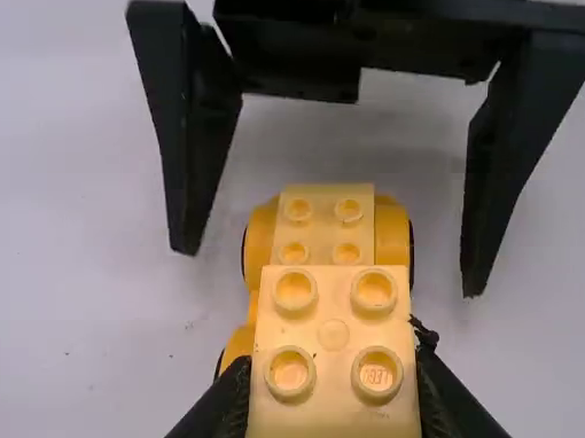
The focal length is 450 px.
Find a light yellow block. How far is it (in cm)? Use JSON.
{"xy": [334, 407], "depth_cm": 8.0}
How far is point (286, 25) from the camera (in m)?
0.148
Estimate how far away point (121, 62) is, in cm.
26.6
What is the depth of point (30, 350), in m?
0.165
